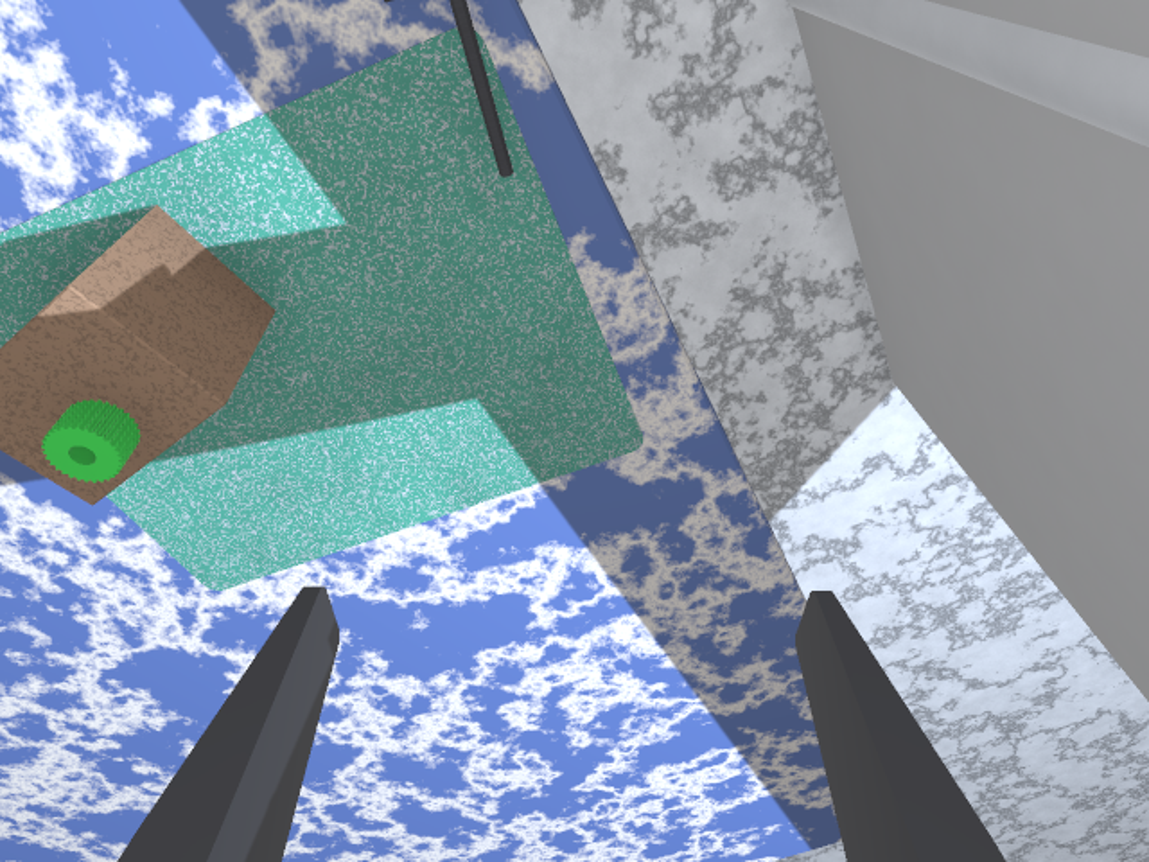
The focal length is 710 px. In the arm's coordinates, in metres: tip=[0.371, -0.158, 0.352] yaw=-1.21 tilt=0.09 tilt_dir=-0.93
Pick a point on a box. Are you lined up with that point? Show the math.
Box: at (131, 347)
Spot straight below the gripper: (524, 145)
Error right in the image: about -0.155 m
Error up in the image: about -0.052 m
Image right, in the arm's axes = (cos(yaw), sin(yaw)) = (cos(-1.21), sin(-1.21)) = (0.353, -0.936)
Image up, in the arm's axes = (-sin(yaw), cos(yaw)) = (0.936, 0.353)
Move = error right * image right + error up * image up = -0.155 * (0.353, -0.936) + (-0.052) * (0.936, 0.353) = (-0.103, 0.127) m
New position = tip + move = (0.371, -0.158) + (-0.103, 0.127) = (0.268, -0.031) m
Length of the move = sqrt((-0.103)^2 + 0.127^2) = 0.164 m
Lined up (within 0.02 m)? 0.164 >= 0.02, so no
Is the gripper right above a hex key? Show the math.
Hex key: at (482, 85)
Spot straight below the gripper: (524, 145)
Error right in the image: about -0.018 m
Error up in the image: about 0.026 m
Image right, in the arm's axes = (cos(yaw), sin(yaw)) = (cos(-1.21), sin(-1.21)) = (0.353, -0.936)
Image up, in the arm's axes = (-sin(yaw), cos(yaw)) = (0.936, 0.353)
Move = error right * image right + error up * image up = -0.018 * (0.353, -0.936) + 0.026 * (0.936, 0.353) = (0.018, 0.026) m
New position = tip + move = (0.371, -0.158) + (0.018, 0.026) = (0.389, -0.132) m
Length of the move = sqrt(0.018^2 + 0.026^2) = 0.032 m
Lined up (within 0.02 m)? 0.032 >= 0.02, so no
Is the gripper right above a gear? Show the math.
Gear: at (92, 440)
Spot straight below the gripper: (524, 145)
Error right in the image: about -0.173 m
Error up in the image: about -0.081 m
Image right, in the arm's axes = (cos(yaw), sin(yaw)) = (cos(-1.21), sin(-1.21)) = (0.353, -0.936)
Image up, in the arm's axes = (-sin(yaw), cos(yaw)) = (0.936, 0.353)
Move = error right * image right + error up * image up = -0.173 * (0.353, -0.936) + (-0.081) * (0.936, 0.353) = (-0.137, 0.133) m
New position = tip + move = (0.371, -0.158) + (-0.137, 0.133) = (0.234, -0.025) m
Length of the move = sqrt((-0.137)^2 + 0.133^2) = 0.191 m
Lined up (within 0.02 m)? 0.191 >= 0.02, so no
